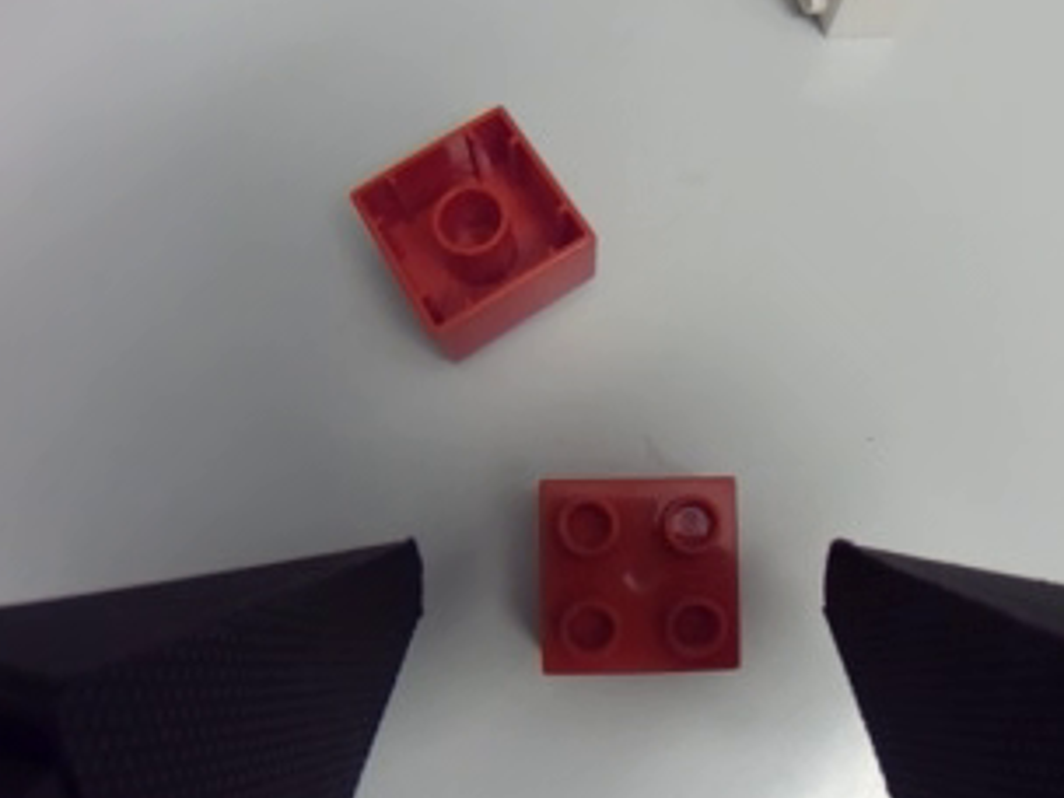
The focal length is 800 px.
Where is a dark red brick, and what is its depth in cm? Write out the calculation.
Location: (635, 579)
Opposite edges: (542, 579), (738, 574)
Size in pixels = √((738 - 542)² + (579 - 574)²) = 196 px
True size ≈ 3.1 cm
Distance = focal length · true size / size in pixels = 800 · 3.1 / 196 = 12.7 cm
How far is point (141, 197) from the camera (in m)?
0.153
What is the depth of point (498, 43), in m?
0.165
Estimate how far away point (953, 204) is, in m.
0.161
